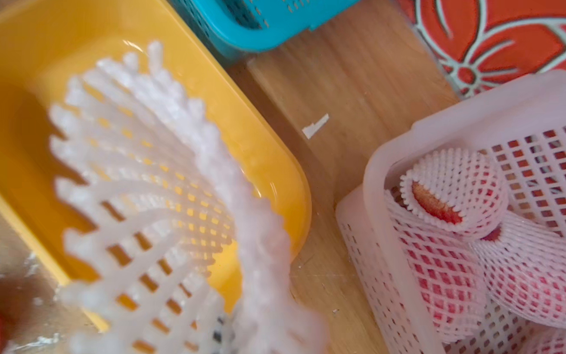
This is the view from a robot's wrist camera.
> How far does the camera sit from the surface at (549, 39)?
The depth is 35.6 centimetres.
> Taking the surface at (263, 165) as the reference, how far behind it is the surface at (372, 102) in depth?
About 10.0 centimetres.
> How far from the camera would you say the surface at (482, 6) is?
About 37.3 centimetres from the camera.
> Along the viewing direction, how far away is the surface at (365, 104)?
Around 34.9 centimetres.
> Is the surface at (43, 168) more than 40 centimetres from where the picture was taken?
nope
